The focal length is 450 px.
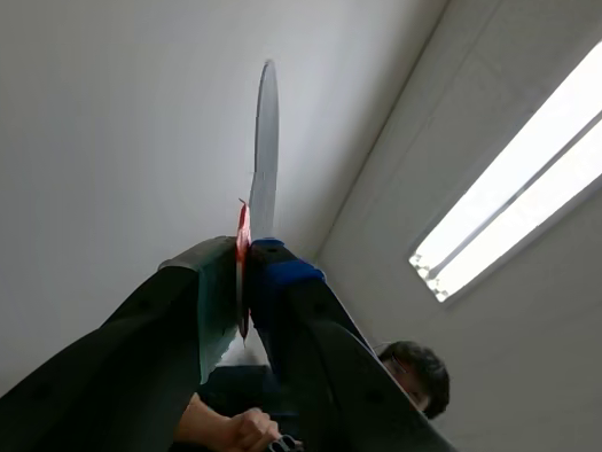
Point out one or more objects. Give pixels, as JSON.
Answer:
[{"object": "thin plate", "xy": [266, 142]}]

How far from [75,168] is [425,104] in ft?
3.665

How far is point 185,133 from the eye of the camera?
4.307ft

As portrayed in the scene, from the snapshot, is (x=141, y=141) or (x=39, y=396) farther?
(x=141, y=141)

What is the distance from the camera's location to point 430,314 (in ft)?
6.338

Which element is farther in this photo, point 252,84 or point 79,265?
point 79,265

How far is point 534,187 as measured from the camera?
129.0 centimetres

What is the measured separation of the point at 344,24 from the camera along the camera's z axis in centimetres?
126.0

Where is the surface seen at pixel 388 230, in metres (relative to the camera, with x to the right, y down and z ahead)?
(0.380, 0.019, 1.980)

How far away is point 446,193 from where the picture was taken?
1.596 m

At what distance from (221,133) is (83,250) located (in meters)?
0.636

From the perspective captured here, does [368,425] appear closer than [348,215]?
Yes

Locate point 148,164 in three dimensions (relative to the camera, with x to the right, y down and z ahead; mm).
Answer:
(-459, -184, 1342)

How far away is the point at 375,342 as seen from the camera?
2.444 meters

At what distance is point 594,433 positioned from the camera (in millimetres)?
1417

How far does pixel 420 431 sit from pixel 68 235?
1.555m

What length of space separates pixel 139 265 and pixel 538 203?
56.11 inches

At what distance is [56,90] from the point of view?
0.997 metres
